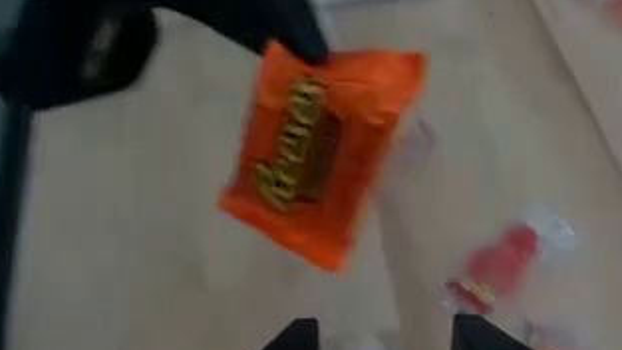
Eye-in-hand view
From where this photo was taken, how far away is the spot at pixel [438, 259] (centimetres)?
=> 32.9
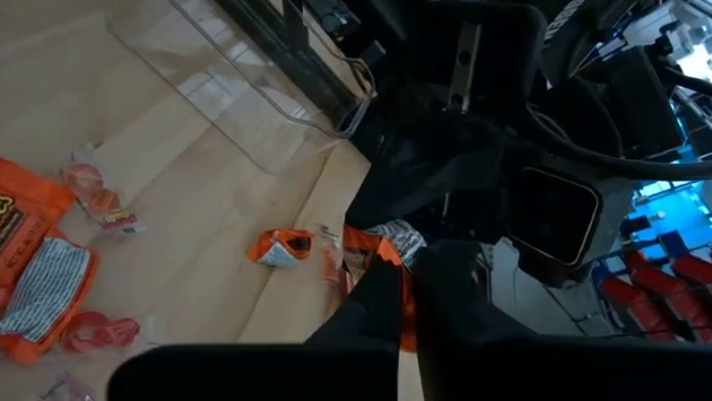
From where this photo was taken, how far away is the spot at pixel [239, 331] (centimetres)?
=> 32.2
